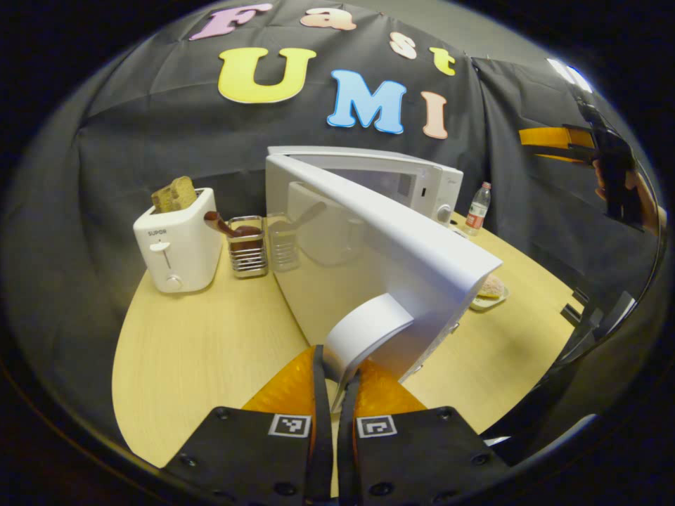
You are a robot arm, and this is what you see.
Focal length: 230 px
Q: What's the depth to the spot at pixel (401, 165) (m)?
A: 0.418
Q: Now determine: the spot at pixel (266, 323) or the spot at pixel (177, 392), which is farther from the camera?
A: spot at pixel (266, 323)
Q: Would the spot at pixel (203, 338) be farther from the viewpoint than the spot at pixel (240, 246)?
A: no
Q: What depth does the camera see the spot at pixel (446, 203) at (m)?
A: 0.499
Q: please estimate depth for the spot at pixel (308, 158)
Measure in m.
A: 0.350
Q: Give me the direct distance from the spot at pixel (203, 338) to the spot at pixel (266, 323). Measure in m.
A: 0.117
